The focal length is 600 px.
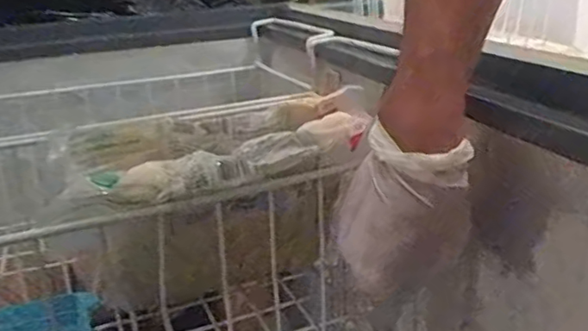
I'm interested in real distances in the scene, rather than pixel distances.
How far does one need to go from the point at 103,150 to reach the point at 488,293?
0.846ft

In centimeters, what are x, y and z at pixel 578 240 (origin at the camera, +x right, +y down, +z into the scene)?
(13.9, 3.7, 29.3)

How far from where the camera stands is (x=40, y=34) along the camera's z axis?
722 mm

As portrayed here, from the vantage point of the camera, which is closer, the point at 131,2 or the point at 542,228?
the point at 542,228

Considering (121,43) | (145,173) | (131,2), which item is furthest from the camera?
(131,2)

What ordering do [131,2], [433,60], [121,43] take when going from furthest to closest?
1. [131,2]
2. [121,43]
3. [433,60]

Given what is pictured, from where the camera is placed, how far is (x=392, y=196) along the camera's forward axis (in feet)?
1.123

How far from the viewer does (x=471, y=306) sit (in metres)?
0.398

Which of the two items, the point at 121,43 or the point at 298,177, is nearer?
the point at 298,177

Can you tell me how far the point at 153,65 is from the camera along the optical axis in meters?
0.728

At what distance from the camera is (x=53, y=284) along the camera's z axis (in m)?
0.616

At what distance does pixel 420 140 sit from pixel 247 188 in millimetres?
113

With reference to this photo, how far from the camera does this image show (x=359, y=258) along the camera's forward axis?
0.361 meters

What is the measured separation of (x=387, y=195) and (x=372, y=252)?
3.7 centimetres

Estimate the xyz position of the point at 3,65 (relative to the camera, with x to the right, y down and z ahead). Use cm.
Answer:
(-33.9, -11.7, 69.7)

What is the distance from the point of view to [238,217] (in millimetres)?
406

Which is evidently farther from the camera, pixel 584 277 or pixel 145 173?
pixel 145 173

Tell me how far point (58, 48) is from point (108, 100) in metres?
0.083

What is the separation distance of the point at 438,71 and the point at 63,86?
528 millimetres

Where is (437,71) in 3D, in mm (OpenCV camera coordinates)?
(79, -52, 328)

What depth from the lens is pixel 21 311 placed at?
1.589ft

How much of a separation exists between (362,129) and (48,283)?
40.1 cm

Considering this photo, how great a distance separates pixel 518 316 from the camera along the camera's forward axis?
350 mm
